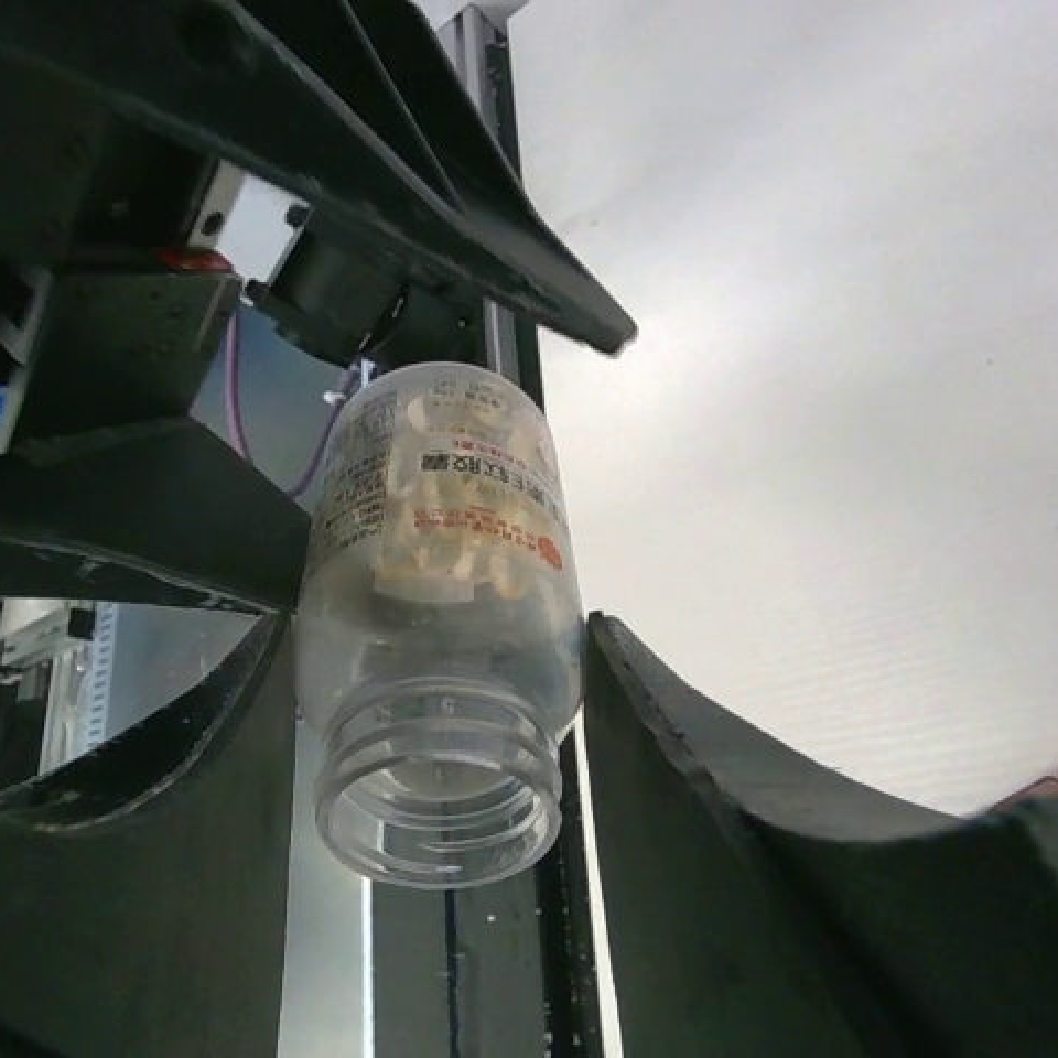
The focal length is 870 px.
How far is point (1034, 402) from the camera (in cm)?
34.4
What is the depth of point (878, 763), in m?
0.349
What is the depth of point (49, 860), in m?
0.048
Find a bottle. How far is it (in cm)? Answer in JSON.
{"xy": [439, 627], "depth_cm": 12.4}
